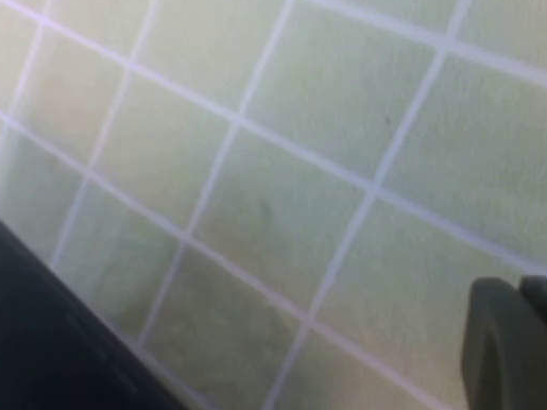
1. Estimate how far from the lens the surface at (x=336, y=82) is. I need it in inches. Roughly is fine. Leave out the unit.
7
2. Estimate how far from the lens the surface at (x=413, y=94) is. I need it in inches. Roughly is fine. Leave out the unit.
6
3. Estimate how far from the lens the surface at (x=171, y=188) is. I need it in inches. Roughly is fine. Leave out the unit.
8
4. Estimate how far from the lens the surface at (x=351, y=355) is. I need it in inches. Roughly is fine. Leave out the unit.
7
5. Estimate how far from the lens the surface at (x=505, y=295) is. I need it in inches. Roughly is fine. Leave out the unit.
4
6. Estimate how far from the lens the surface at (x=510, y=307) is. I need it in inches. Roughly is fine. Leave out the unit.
4
